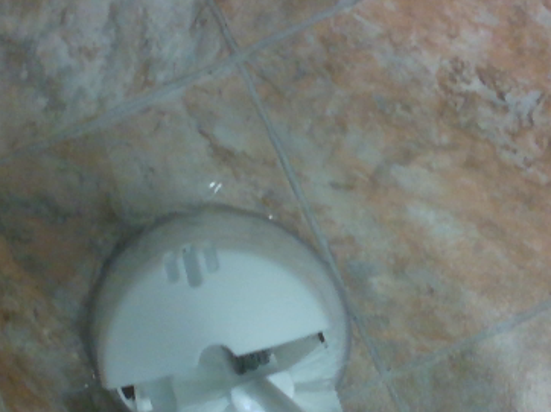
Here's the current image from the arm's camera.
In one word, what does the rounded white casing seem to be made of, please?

Plastic

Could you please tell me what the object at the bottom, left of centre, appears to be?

A toilet paper dispenser

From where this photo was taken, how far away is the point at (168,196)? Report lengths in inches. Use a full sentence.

In this image, the depth of the point at (168,196) is roughly 19.9 inches.

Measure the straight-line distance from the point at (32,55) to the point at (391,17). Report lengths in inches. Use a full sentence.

The real-world distance between the point at (32,55) and the point at (391,17) is approximately 7.8 inches.

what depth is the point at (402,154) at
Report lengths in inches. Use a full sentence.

The estimated depth of the point at (402,154) from the camera is 20.0 inches.

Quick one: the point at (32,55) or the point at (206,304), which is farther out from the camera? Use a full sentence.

Between the point at (206,304) and the point at (32,55), the object deeper in the scene is the point at (32,55).

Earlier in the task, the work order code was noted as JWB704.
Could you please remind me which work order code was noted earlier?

JWB704

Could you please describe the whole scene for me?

A rounded white dispenser, which looks like one for toilet paper, sits against a tiled surface. The tiles have a mottled pattern of orange-brown and grey, with pale grout lines between them. The picture is slightly blurry and dim.

